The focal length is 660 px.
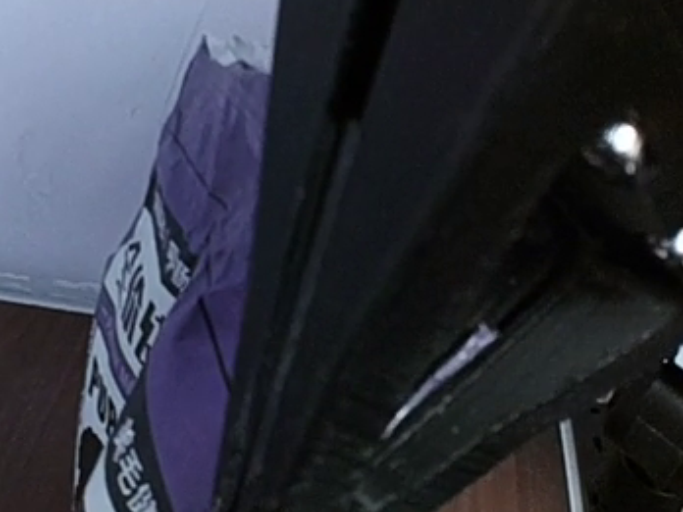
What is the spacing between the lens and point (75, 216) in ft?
1.935

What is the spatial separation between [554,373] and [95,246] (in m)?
0.591

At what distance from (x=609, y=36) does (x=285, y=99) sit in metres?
0.039

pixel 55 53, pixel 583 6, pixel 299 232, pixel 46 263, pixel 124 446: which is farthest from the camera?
pixel 46 263

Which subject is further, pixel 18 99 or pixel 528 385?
pixel 18 99

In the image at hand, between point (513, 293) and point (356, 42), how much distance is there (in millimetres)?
37

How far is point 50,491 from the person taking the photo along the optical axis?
0.417m

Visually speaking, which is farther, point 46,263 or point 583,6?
point 46,263

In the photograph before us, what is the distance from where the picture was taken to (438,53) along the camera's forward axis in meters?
0.053

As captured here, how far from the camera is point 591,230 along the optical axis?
76 mm

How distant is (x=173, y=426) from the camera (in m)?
0.120

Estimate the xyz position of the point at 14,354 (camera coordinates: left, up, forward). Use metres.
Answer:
(0.284, -0.087, 0.525)

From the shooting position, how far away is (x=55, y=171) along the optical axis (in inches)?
22.21

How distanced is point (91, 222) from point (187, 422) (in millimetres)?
520

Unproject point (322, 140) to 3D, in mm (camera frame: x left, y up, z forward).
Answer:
(2, 12, 68)

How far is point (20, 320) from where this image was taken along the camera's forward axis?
560mm

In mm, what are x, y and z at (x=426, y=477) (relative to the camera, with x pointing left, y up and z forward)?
(-10, -27, 77)

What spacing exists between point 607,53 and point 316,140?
32 mm

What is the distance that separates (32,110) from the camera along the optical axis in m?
0.531

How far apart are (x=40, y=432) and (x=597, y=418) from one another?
429mm

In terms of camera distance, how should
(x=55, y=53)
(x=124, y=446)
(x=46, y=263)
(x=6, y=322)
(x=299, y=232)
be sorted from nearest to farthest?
1. (x=299, y=232)
2. (x=124, y=446)
3. (x=55, y=53)
4. (x=6, y=322)
5. (x=46, y=263)

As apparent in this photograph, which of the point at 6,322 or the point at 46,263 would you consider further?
the point at 46,263

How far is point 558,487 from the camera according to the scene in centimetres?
44.3
